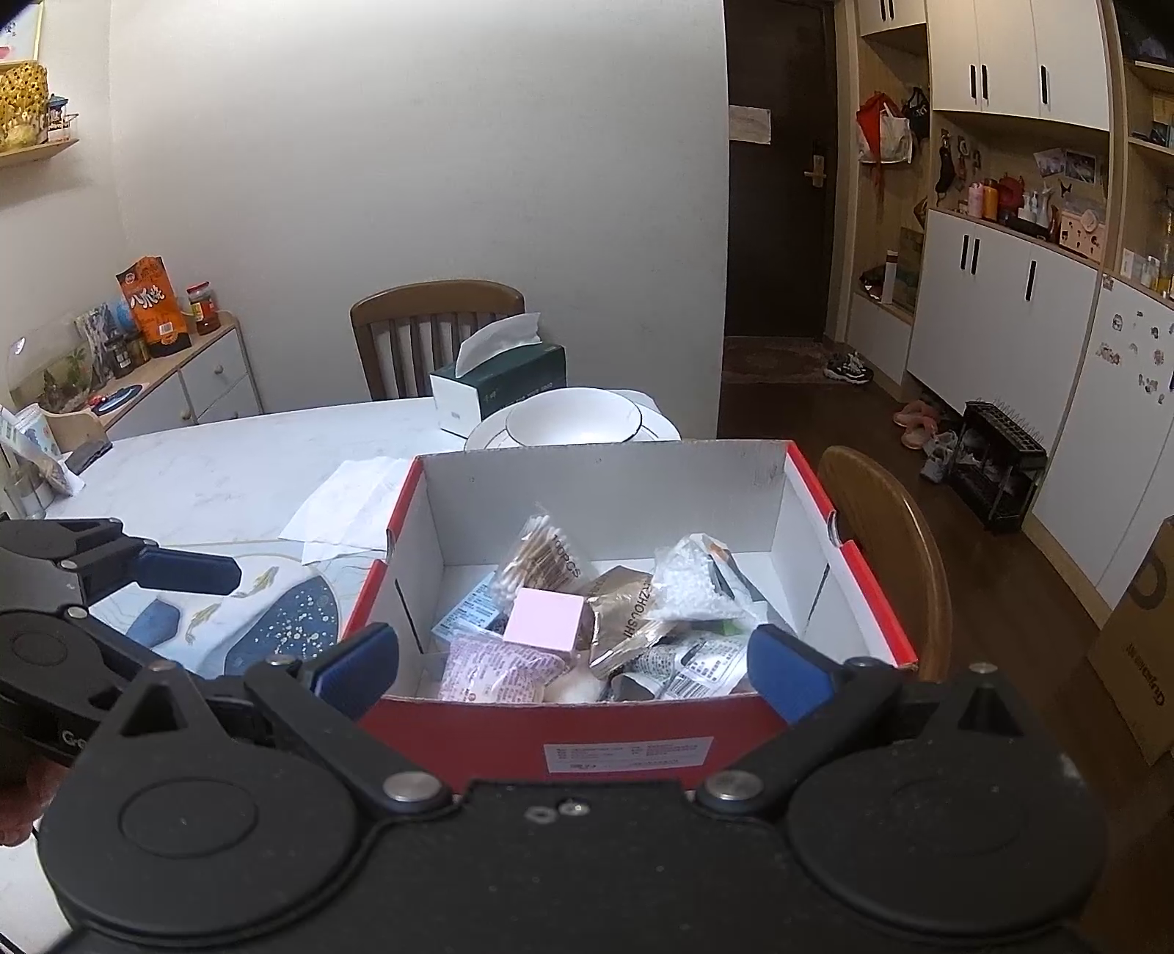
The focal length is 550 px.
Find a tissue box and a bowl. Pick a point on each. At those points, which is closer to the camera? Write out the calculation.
Tissue box: pixel (523, 372), depth ≈ 60.9 cm
Bowl: pixel (569, 415), depth ≈ 49.2 cm
Compare the depths: 49.2 < 60.9
Answer: bowl
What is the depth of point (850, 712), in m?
0.07
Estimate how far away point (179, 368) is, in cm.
97.3
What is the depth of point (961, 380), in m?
1.77
